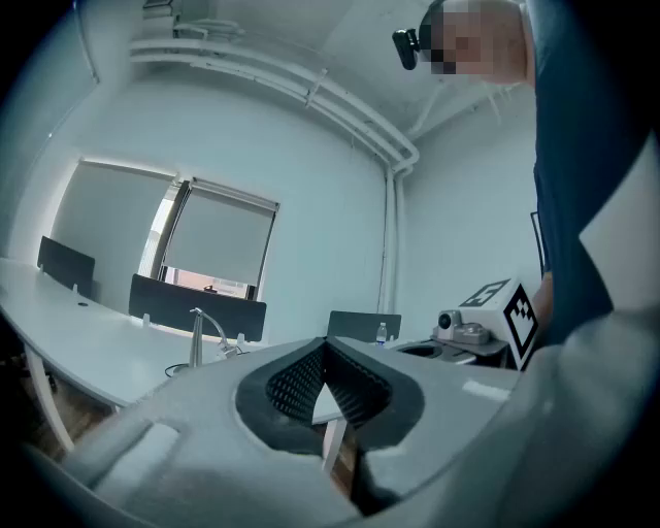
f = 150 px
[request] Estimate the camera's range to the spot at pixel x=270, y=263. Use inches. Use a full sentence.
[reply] The estimated depth of the spot at pixel x=270, y=263 from the camera is 39.5 inches.
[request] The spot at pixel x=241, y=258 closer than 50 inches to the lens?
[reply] yes
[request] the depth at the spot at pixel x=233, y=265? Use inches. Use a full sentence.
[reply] In camera coordinates, the spot at pixel x=233, y=265 has a depth of 41.1 inches.
